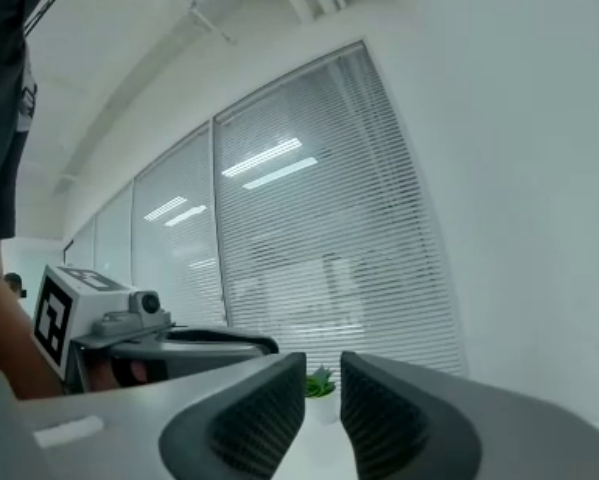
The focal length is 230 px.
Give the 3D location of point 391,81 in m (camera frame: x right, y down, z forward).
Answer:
(0.473, -0.832, 1.037)

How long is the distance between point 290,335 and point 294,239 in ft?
1.657

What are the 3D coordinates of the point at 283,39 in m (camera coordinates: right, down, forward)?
(-0.138, -1.484, 1.431)

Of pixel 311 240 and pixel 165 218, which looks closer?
pixel 311 240

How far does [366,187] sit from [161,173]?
180.6 cm

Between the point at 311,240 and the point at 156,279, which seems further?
the point at 156,279

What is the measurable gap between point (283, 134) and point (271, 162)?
0.609 feet

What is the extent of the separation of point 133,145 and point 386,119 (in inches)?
105.12

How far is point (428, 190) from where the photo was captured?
924 millimetres

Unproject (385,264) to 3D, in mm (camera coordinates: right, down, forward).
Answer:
(379, 109, 1002)

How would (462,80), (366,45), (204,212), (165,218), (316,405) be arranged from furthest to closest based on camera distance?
(165,218)
(204,212)
(366,45)
(462,80)
(316,405)

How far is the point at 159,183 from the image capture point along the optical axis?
1.908 metres

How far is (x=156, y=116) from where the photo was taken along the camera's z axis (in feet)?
6.934

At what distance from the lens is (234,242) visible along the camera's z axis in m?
1.409

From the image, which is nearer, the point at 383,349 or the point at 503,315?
the point at 503,315

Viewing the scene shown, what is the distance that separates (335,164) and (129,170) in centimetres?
230.6

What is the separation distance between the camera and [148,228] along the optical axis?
6.299ft

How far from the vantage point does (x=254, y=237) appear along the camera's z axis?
134.1 centimetres

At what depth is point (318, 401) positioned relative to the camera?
24.82 inches

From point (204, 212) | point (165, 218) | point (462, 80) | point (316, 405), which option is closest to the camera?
point (316, 405)

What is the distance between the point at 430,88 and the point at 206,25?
2.391 meters

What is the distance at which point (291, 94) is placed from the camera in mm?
1337

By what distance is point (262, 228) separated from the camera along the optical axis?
1322 mm
